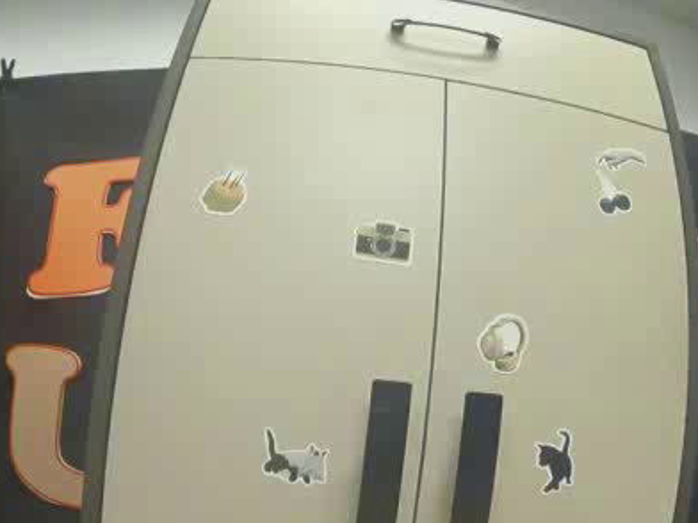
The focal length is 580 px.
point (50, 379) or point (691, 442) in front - point (691, 442)
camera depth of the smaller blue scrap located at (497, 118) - smaller blue scrap not found
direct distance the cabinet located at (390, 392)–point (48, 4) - 1558 mm
